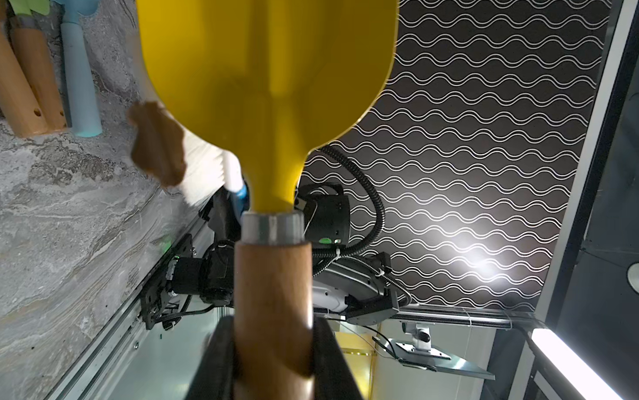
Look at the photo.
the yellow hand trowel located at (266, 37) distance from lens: 8.2 centimetres
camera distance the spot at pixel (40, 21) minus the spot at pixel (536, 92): -54.3 centimetres
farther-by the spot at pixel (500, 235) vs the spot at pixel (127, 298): 48.3 centimetres
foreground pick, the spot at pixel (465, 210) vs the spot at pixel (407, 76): the spot at pixel (407, 76)
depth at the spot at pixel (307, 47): 8.6 centimetres
